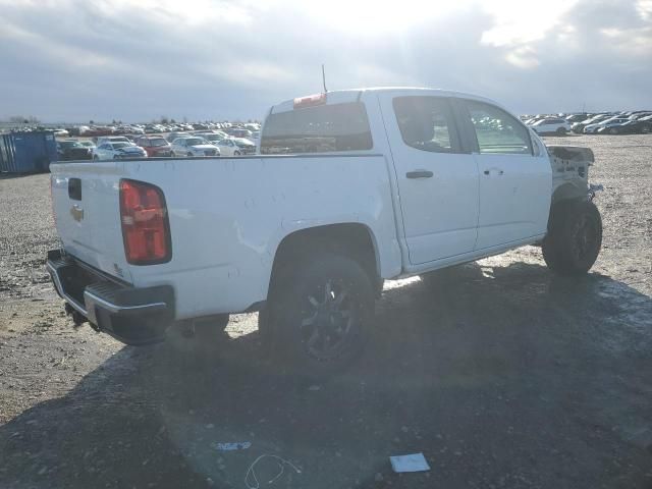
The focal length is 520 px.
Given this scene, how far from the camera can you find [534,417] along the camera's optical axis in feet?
10.6

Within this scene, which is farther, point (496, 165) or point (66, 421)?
point (496, 165)

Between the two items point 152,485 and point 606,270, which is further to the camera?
point 606,270

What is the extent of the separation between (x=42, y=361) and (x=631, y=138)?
4606cm

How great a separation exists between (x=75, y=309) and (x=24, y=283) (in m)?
3.76

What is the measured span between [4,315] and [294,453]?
13.2 ft

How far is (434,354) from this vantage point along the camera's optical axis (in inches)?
165

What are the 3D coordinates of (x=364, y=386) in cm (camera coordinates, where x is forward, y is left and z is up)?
(367, -27, -101)

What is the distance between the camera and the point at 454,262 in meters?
4.62

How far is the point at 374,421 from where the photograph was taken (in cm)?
322

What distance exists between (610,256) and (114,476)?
6764mm

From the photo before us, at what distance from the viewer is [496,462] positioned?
2.79m

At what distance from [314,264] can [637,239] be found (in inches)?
256

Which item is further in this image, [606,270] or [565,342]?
[606,270]

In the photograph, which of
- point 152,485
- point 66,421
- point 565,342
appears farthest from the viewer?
point 565,342

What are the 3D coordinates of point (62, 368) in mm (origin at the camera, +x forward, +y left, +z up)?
(4113, 2094, -984)

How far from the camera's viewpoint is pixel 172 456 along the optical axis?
9.50 ft

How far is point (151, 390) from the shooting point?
371cm

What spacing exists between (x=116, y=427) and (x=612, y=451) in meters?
2.92

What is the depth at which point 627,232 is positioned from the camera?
842 centimetres

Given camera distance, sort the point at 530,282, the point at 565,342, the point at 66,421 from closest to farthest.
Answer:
1. the point at 66,421
2. the point at 565,342
3. the point at 530,282

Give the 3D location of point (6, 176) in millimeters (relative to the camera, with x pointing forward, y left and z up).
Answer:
(28062, 17327, 3675)

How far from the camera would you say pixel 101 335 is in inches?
189
